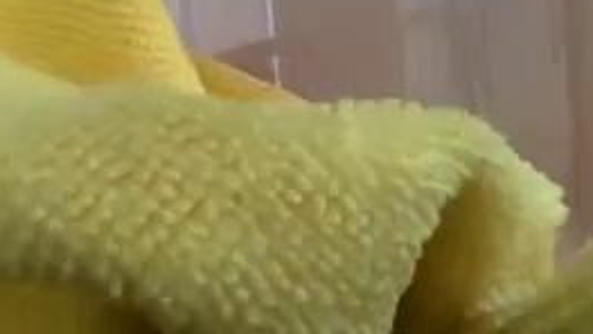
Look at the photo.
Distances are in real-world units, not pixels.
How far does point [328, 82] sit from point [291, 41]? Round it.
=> Approximately 1 centimetre.
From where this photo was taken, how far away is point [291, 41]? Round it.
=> 15 centimetres or so.
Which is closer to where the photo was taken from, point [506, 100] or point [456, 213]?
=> Closer: point [456, 213]
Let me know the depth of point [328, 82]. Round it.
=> 15 centimetres.
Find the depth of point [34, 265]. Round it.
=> Approximately 8 centimetres.
